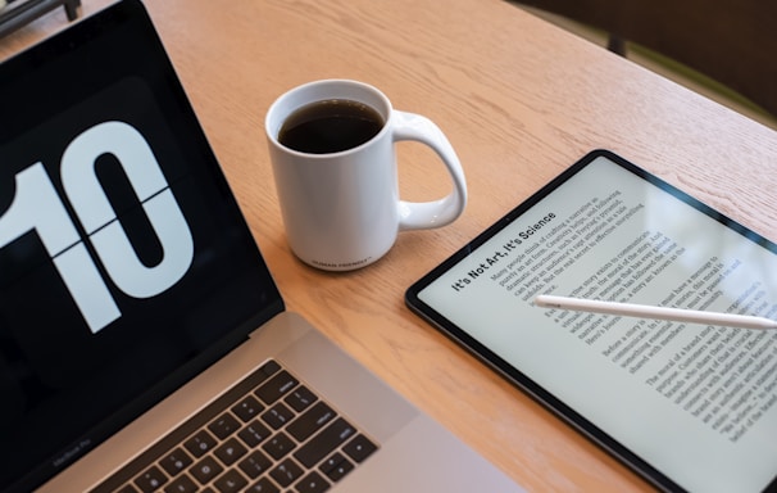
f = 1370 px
Measure the width of the coffee mug handle seen at <451, 163> from the image. In mm, please. A rough figure will do.
45
How long is the coffee mug rim seen at <307, 86>, as best you can tell? In mm, please. A rough figure will do.
77
Longest side of the coffee mug handle seen at <451, 163> — how long? In mm, please. A rough figure will do.
71
Find the distance between the black coffee seen at <330, 126> and the camera. In mm, please. A rough figure will do.
844
